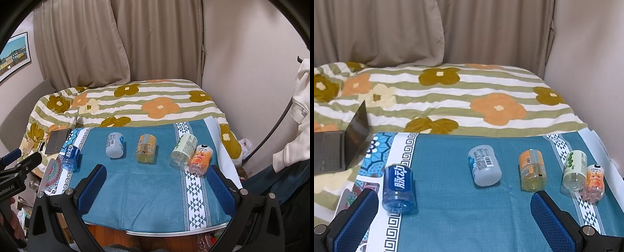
Input: Does point (482,4) appear closer to the camera than the blue tablecloth at (457,239) in this picture?
Output: no
Input: how far between the blue tablecloth at (457,239) and the blue cup at (399,189)
Report lengths in cm.
Output: ~14.5 cm
Input: Can you tell how far the blue cup at (399,189) is from the camera (cm)?
Output: Maybe 30.6 cm.
Input: Determine whether point (344,239) or point (531,2) is closer to the camera.
Output: Point (344,239), I think.
Input: Looking at this photo, what's the depth of point (420,78) (cm)?
Output: 113.7 cm or so.
